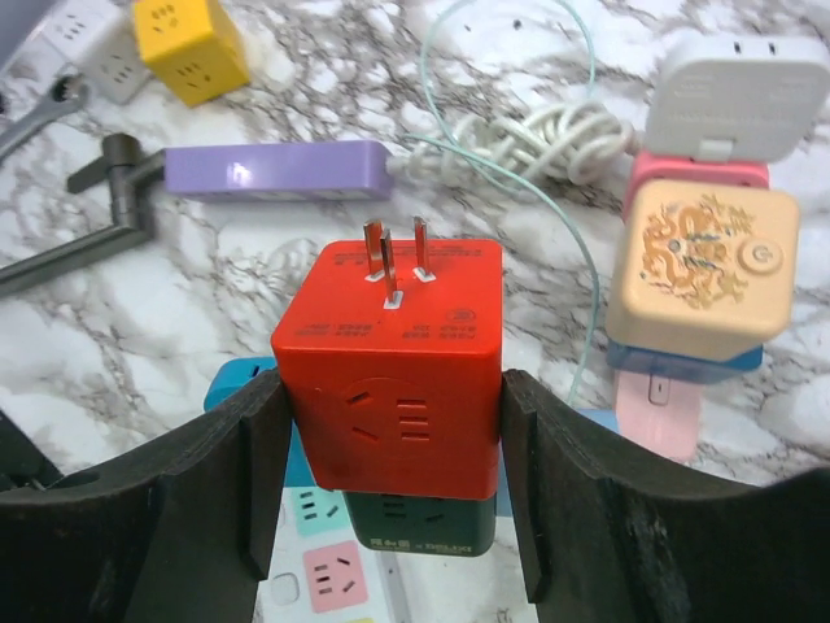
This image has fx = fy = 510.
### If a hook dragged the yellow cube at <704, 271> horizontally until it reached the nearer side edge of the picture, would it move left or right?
right

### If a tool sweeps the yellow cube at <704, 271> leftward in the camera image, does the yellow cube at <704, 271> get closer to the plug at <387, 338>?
yes

